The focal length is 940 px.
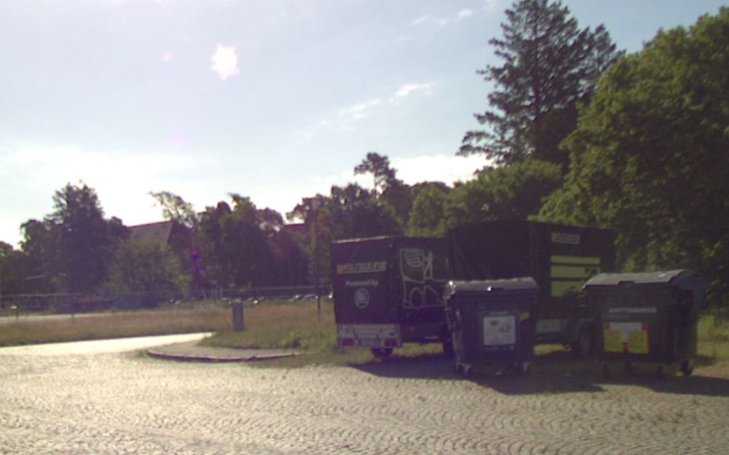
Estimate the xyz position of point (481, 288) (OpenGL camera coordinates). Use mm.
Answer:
(1653, -888, -14314)

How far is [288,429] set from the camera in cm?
979

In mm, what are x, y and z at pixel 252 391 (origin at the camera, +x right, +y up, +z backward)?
(-1585, -2245, -13124)

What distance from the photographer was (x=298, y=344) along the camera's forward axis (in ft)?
72.5

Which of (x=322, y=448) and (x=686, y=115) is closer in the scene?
(x=322, y=448)

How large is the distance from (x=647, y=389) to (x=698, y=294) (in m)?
2.44

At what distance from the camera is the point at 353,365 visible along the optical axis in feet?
54.5

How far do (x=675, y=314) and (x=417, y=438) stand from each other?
5.71m

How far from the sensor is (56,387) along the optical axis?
15.0 meters

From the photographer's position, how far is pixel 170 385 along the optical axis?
47.5 feet

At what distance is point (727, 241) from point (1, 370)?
26622mm

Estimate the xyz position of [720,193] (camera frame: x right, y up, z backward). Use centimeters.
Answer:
(1191, 101, -3533)

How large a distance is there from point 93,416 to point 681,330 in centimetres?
784

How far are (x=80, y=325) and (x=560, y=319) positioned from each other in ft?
105

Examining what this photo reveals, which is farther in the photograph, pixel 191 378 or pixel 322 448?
pixel 191 378

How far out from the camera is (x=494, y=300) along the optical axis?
1433 cm

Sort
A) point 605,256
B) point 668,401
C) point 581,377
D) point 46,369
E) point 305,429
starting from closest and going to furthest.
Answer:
point 305,429 < point 668,401 < point 581,377 < point 605,256 < point 46,369

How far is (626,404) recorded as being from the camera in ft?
34.2

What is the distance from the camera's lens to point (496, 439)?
347 inches

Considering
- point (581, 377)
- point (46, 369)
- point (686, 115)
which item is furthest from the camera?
point (686, 115)

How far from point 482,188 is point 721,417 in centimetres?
7021

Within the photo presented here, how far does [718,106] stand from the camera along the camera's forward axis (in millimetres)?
35931

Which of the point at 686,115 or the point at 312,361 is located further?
the point at 686,115
